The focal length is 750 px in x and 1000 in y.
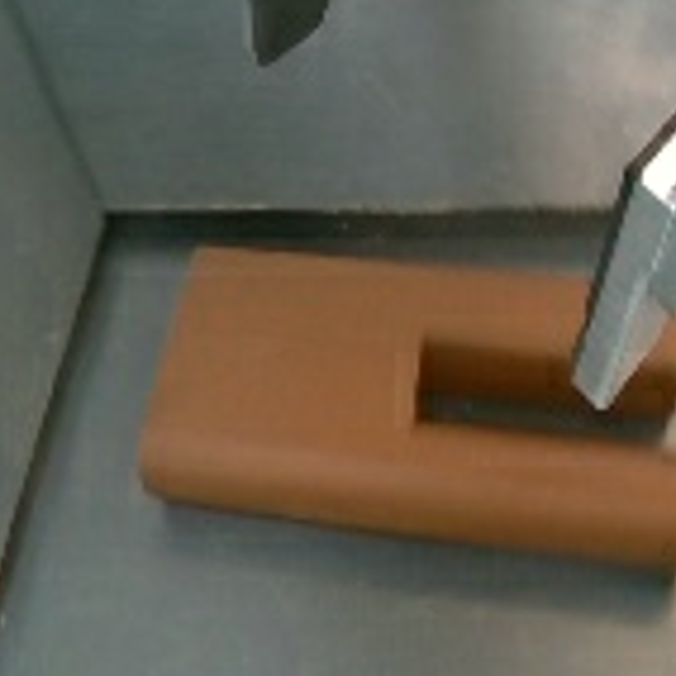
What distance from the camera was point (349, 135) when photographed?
0.845 feet

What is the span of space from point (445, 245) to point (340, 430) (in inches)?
3.21

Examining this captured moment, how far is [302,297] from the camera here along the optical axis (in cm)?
22.7

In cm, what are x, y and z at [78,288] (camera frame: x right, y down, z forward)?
(-8.8, -1.3, 25.8)

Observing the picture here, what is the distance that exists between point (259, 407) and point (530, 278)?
0.278ft

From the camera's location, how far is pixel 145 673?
0.667 feet

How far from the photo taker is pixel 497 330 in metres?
0.21

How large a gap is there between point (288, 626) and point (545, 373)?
0.09 metres

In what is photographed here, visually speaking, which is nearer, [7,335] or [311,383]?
[311,383]

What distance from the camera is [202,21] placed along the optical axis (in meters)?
0.26

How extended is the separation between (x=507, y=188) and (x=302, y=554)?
11.4cm

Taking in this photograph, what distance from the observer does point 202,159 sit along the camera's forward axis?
0.876 feet

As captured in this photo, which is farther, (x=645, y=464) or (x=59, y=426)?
(x=59, y=426)

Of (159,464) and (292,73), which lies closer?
(159,464)

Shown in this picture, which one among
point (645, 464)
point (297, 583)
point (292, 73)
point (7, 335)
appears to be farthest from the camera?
point (292, 73)

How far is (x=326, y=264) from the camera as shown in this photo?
0.23m

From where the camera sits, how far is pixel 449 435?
0.20m

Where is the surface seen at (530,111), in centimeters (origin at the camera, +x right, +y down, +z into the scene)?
(6.5, -5.7, 24.8)

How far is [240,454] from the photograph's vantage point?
0.675 ft

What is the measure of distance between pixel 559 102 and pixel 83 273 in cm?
16.8

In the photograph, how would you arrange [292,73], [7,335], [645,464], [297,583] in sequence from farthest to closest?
[292,73]
[7,335]
[297,583]
[645,464]

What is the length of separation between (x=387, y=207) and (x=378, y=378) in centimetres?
6.4

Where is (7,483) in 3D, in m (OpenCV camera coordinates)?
(-0.096, 0.032, 0.223)
